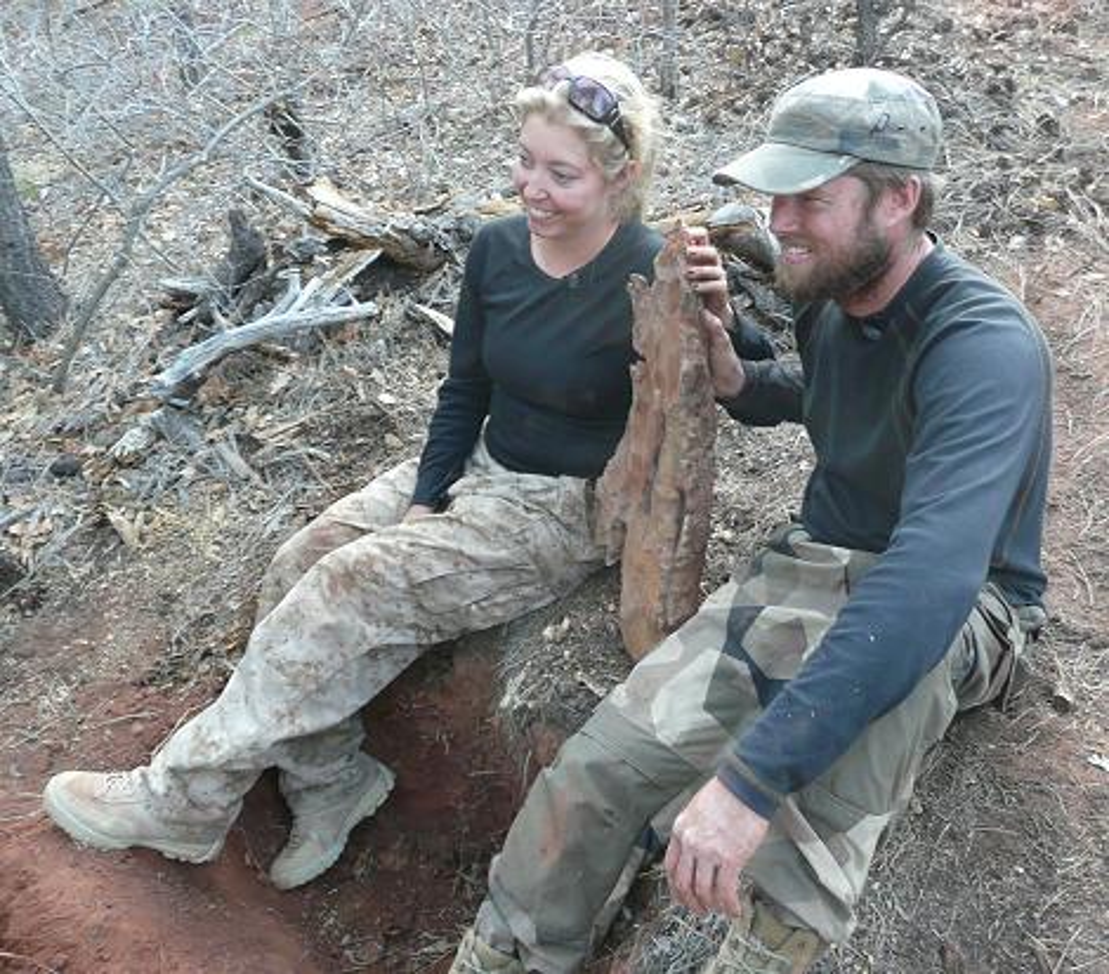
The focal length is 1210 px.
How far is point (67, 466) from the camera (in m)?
4.672
